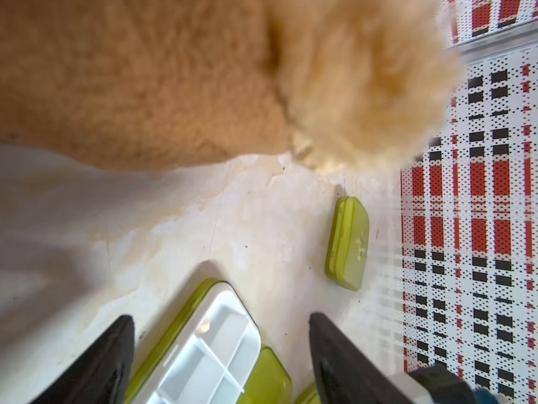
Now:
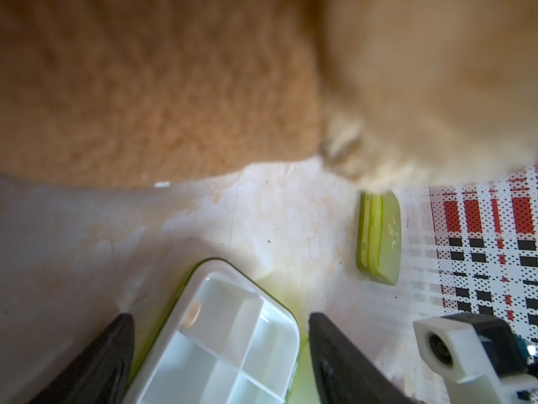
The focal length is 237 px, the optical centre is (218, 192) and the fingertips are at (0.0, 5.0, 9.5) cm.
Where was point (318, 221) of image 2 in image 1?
[293, 230]
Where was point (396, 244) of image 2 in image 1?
[362, 254]
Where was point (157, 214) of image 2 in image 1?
[148, 218]
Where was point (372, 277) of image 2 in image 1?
[338, 283]
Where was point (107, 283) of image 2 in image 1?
[101, 278]
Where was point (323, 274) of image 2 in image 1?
[293, 277]
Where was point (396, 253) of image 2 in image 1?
[361, 263]
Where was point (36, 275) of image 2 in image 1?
[42, 269]
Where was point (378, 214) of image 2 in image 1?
[348, 226]
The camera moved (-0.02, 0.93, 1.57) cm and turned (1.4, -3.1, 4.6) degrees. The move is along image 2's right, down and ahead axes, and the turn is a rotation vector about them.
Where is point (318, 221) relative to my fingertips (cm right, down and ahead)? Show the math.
In image 1: (293, 230)
Lens distortion: small
Corrected for the turn = (293, 230) rotated by (-1.4, 3.1, -4.6) degrees = (311, 230)
Disparity in y = 230 - 221 = 9 px, too small to triangulate
Estimated depth ≈ 20.0 cm
Right of the camera = (x - centre x) × depth / focal length = (318 - 218) × 20.0 / 237 = 8.4 cm
Down from the camera = (y - centre y) × depth / focal length = (221 - 192) × 20.0 / 237 = 2.4 cm
Offset = (right, down, depth) - fingertips = (8.4, 2.4, 20.0) - (0.0, 5.0, 9.5) = (8.4, -2.6, 10.5) cm
Would closing now pinch that exact spot? no
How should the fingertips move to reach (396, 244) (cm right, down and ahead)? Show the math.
In image 1: (362, 254)
Lens distortion: small
Corrected for the turn = (362, 254) rotated by (-1.4, 3.1, -4.6) degrees = (386, 250)
Disparity in x = 386 - 396 = -10 px
Pixels from centre = 386 - 218 = 168 px
Depth = (focal length × move right - pixels from centre × move ahead) / disparity = (237 × (-0.02) - 168 × 1.57) / (-10) = (-4.74 - 263.76) / (-10) = -268.5 / (-10) = 26.9 cm
Right of the camera ≈ 20.3 cm
Down from the camera ≈ 5.6 cm
Offset = (right, down, depth) - fingertips = (20.3, 5.6, 26.9) - (0.0, 5.0, 9.5) = (20.3, 0.6, 17.4) cm
Would closing now pinch that exact spot? no
